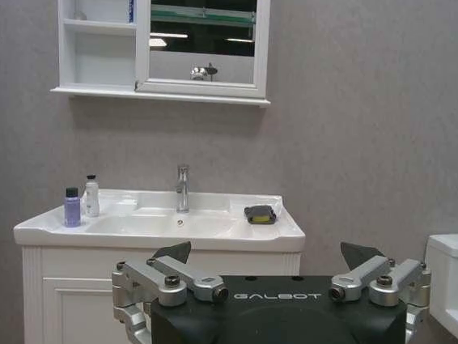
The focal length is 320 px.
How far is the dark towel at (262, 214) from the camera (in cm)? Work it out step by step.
Actual size ≈ 12.0 cm
Opposite edges: (244, 214), (275, 214)
Size in pixels = 275 − 244 = 31 px
Distance = focal length × actual size ÷ size in pixels = 320 × 12.0 ÷ 31 = 123.9 cm
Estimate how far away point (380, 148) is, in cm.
136.4
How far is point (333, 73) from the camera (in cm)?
131.1
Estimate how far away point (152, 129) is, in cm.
128.5
